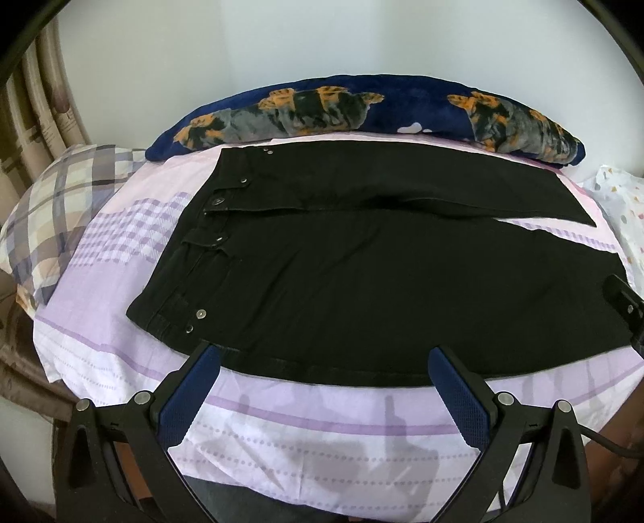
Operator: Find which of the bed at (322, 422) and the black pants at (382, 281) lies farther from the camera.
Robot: The black pants is the more distant one.
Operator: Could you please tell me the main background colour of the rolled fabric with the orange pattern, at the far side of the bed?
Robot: Dark blue
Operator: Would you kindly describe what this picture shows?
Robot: A pair of black pants lies spread out on a bed with a pale pink, purple and white cover, with gripper jaws at the bottom and right edges and a blue patterned fabric roll behind.
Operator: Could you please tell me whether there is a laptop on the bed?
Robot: No, there isn't.
